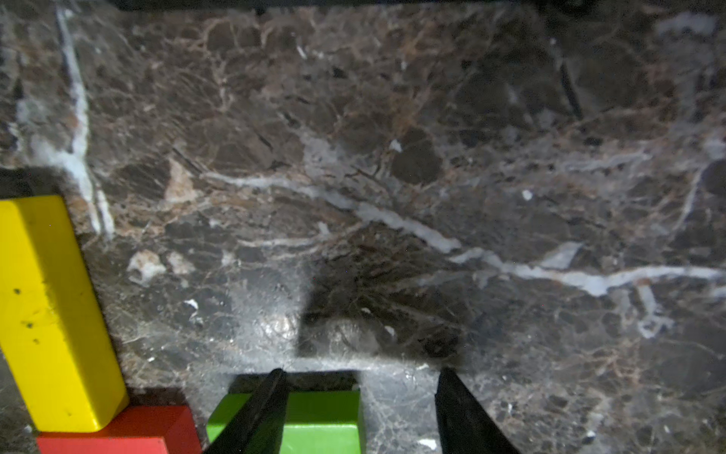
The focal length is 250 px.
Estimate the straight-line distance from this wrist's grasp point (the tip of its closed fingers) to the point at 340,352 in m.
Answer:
0.013

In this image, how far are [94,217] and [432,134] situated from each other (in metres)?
0.130

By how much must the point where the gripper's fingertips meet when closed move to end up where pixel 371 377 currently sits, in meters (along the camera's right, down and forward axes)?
(0.004, 0.006, 0.011)

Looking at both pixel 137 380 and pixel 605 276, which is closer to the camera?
pixel 605 276

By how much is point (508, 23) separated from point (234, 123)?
89mm

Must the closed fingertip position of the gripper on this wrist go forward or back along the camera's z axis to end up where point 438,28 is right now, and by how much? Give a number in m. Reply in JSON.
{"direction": "back", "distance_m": 0.020}

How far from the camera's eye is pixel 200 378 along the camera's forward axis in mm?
113

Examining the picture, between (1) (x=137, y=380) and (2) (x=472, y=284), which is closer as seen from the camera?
(2) (x=472, y=284)

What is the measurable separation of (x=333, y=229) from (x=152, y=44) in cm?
8.1

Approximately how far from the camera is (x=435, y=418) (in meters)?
0.108

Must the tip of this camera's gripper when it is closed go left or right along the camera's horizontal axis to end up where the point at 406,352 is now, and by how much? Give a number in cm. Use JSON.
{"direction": "right", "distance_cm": 1.8}

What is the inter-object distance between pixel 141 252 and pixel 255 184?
5.5 cm

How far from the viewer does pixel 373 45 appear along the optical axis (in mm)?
78

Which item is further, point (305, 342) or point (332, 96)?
point (305, 342)

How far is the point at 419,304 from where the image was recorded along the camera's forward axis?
97mm

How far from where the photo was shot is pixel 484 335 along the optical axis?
0.318ft

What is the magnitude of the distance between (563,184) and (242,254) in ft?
0.376

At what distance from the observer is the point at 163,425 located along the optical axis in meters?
0.108

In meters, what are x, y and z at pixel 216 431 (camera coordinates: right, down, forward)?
(-0.058, 0.075, 0.102)

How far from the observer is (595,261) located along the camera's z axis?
87 millimetres

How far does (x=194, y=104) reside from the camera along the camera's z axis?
0.086 metres

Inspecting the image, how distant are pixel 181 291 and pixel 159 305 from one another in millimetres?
13

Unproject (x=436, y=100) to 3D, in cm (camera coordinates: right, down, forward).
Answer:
(2.4, -3.8, 8.0)

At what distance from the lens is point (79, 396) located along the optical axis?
0.331 feet

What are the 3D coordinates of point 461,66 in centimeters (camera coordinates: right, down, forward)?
(3.1, -4.7, 7.7)
